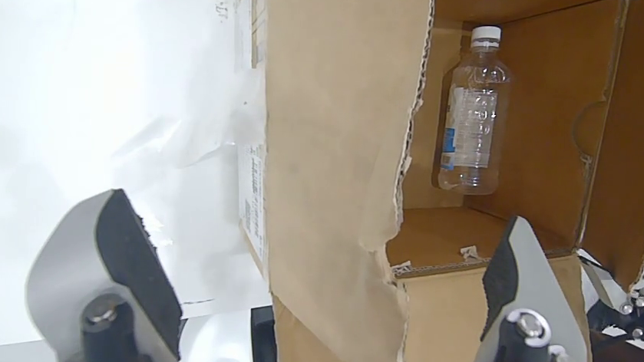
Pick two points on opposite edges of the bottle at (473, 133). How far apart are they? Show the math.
Physical span ≈ 15.5 cm
Endpoints: (466, 193), (488, 26)
Span in the image = √((488 − 466)² + (193 − 26)²) = 168 px
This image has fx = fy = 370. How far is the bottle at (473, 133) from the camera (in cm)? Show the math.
Distance from the camera = focal length × physical span ÷ span in the image = 370 × 15.5 ÷ 168 = 34.1 cm
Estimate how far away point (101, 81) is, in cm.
32.0
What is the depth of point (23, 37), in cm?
29.2
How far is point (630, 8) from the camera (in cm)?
26.1
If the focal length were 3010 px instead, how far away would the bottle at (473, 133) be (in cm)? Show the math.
Distance from the camera = focal length × physical span ÷ span in the image = 3010 × 15.5 ÷ 168 = 277.7 cm
